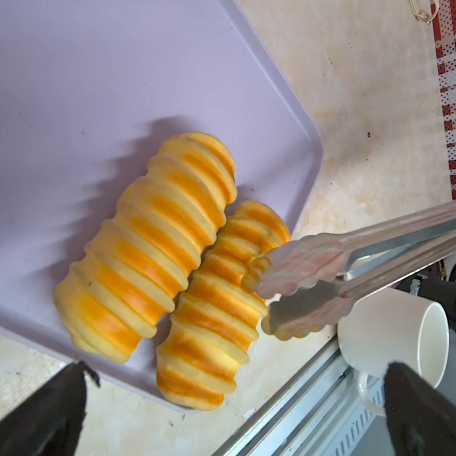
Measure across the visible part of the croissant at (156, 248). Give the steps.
Real size ≈ 5.7 cm
Opposite edges: (113, 217), (190, 273)
Apparent size = √((190 − 113)² + (273 − 217)²) = 95 px
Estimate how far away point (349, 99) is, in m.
0.39
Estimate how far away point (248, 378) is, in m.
0.28
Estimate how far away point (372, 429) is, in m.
0.40
